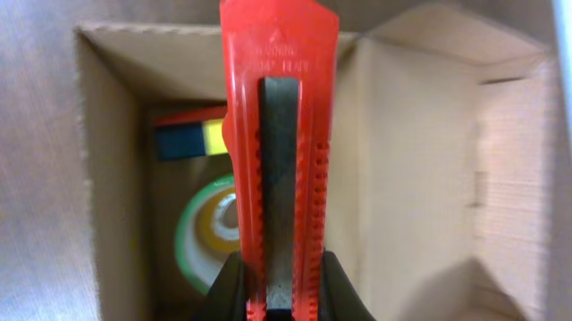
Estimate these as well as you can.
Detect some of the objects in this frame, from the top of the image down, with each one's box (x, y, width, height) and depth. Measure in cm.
- open cardboard box: [78, 4, 480, 317], 19.5 cm
- blue and yellow box: [155, 106, 72, 55], 20.8 cm
- green tape roll: [174, 175, 60, 119], 20.9 cm

